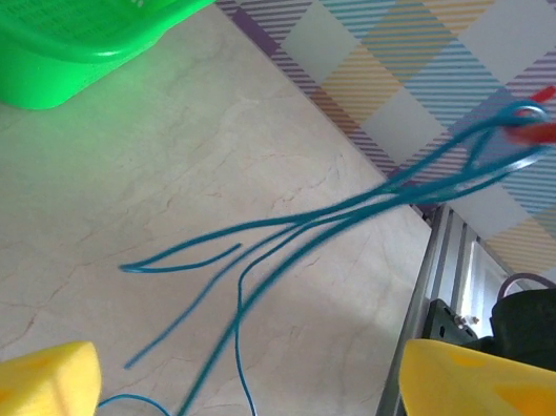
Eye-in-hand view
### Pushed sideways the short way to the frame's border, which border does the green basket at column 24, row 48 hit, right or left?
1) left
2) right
1) left

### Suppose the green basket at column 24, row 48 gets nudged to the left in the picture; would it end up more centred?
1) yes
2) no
2) no

